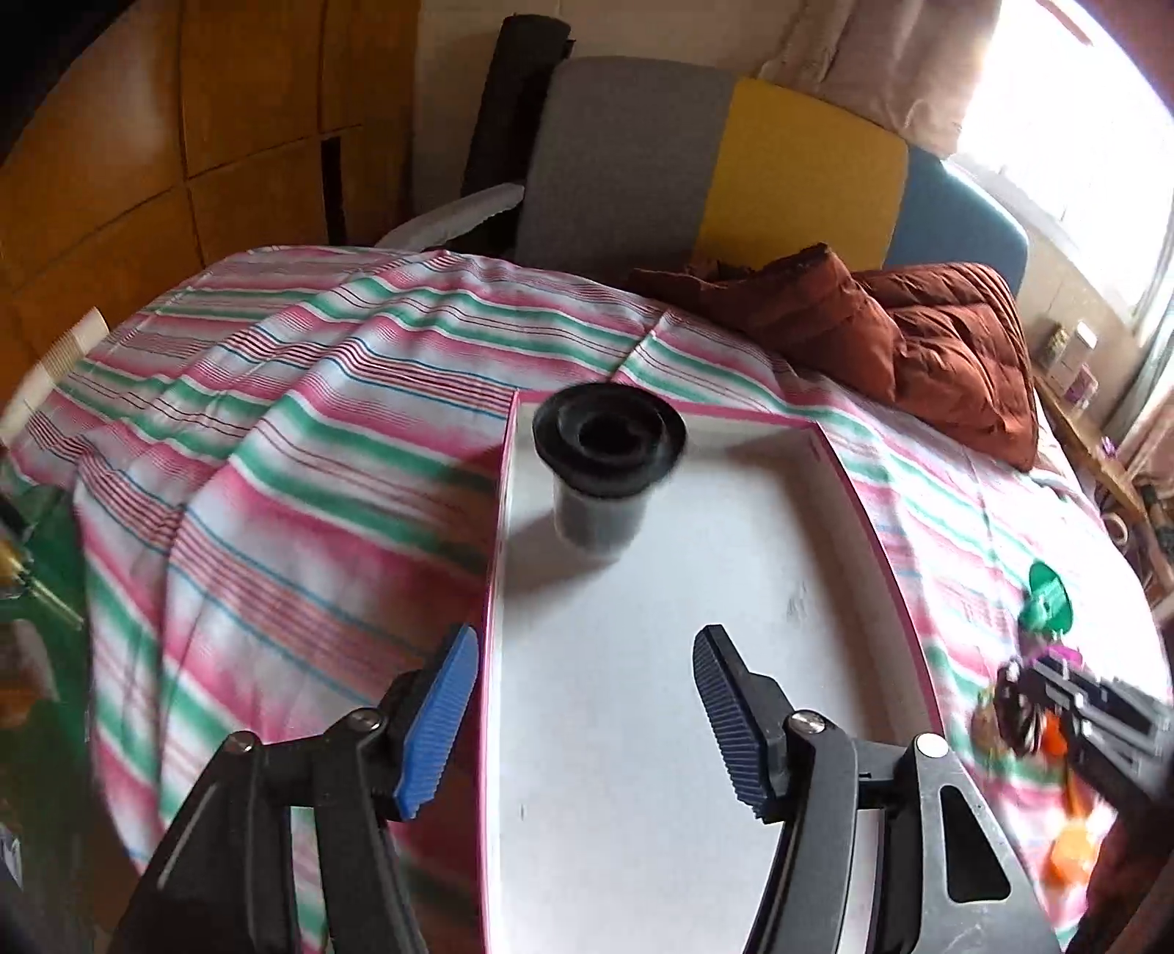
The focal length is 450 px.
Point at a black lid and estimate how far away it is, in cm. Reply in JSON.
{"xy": [609, 439], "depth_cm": 17.0}
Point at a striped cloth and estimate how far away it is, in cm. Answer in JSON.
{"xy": [279, 452], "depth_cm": 22.9}
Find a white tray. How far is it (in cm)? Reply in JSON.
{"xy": [617, 836], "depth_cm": 13.2}
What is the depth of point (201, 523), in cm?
18.2
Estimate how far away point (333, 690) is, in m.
0.15
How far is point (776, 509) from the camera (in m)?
0.24
